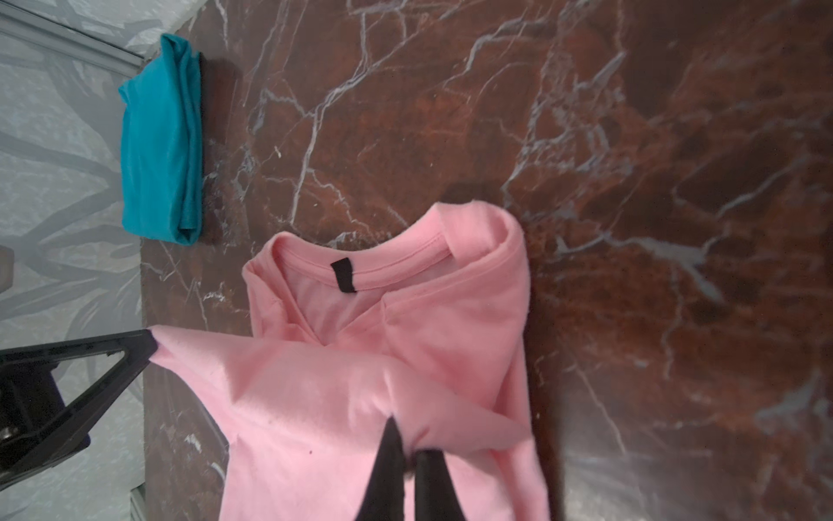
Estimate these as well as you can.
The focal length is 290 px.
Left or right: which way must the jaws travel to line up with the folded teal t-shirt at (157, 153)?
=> Pretty sure it's left.
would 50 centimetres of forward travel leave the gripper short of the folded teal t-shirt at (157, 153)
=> No.
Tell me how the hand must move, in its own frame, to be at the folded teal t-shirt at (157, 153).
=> Shift 27.1 centimetres to the left, 4.2 centimetres up and 28.0 centimetres forward.
